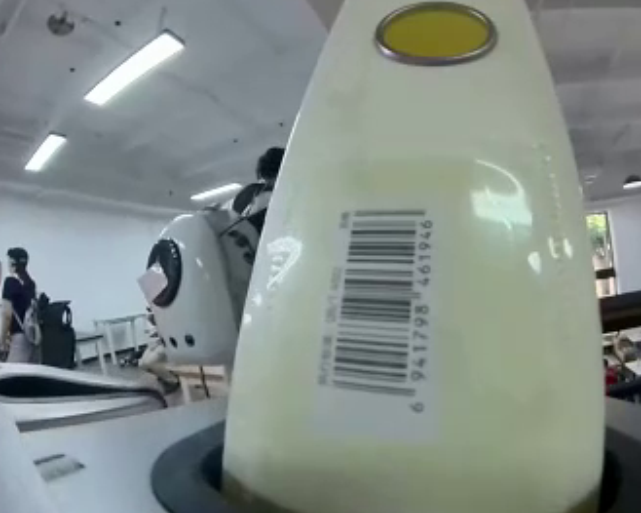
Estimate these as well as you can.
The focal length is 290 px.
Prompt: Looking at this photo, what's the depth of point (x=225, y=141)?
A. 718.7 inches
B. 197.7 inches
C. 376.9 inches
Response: B

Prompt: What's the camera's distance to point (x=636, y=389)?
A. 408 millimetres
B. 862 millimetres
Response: A

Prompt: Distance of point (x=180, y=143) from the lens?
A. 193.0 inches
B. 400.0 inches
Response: A

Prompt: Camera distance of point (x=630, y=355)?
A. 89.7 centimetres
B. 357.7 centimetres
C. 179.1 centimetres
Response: B

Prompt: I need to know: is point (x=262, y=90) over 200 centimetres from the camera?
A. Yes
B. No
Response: A

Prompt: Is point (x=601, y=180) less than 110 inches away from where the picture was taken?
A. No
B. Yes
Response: A

